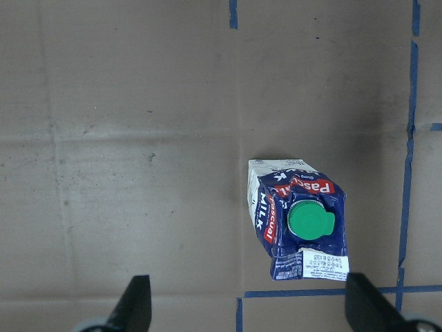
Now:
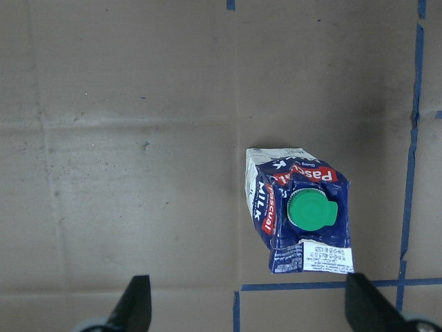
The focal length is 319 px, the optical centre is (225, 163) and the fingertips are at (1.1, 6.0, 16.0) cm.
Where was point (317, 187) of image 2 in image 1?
[315, 199]
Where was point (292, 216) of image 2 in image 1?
[292, 226]
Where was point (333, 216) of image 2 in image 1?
[331, 226]
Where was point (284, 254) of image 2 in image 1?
[285, 262]
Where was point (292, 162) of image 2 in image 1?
[292, 174]
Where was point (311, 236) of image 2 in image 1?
[310, 245]
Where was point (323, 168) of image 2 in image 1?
[321, 180]
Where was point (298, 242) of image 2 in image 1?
[298, 251]
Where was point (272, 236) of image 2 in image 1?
[273, 244]
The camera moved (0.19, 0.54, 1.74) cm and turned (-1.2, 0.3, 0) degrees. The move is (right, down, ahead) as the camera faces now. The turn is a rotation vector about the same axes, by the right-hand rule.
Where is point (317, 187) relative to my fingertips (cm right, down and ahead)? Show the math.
Match in image 1: (315, 199)
Lens distortion: small
With the camera's turn undone = (315, 199) rotated by (1.2, -0.3, 0) degrees = (313, 192)
Parallax in y = 192 - 187 = 5 px, too small to triangulate
Estimated depth ≈ 25.0 cm
Right of the camera = (x - centre x) · depth / focal length = (317 - 225) · 25.0 / 319 = 7.2 cm
Down from the camera = (y - centre y) · depth / focal length = (187 - 163) · 25.0 / 319 = 1.9 cm
From the fingertips = (right, down, depth) - fingertips = (7.2, 1.9, 25.0) - (1.1, 6.0, 16.0) = (6.1, -4.1, 9.0) cm
Between the fingers? no
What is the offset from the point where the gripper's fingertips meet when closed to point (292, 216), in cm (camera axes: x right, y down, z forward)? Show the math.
Match in image 1: (292, 226)
Lens distortion: small
With the camera's turn undone = (292, 226) rotated by (1.2, -0.3, 0) degrees = (290, 219)
Parallax in y = 219 - 216 = 3 px, too small to triangulate
Estimated depth ≈ 24.5 cm
Right of the camera = (x - centre x) · depth / focal length = (292 - 225) · 24.5 / 319 = 5.1 cm
Down from the camera = (y - centre y) · depth / focal length = (216 - 163) · 24.5 / 319 = 4.1 cm
From the fingertips = (right, down, depth) - fingertips = (5.1, 4.1, 24.5) - (1.1, 6.0, 16.0) = (4.0, -1.9, 8.5) cm
Between the fingers? no
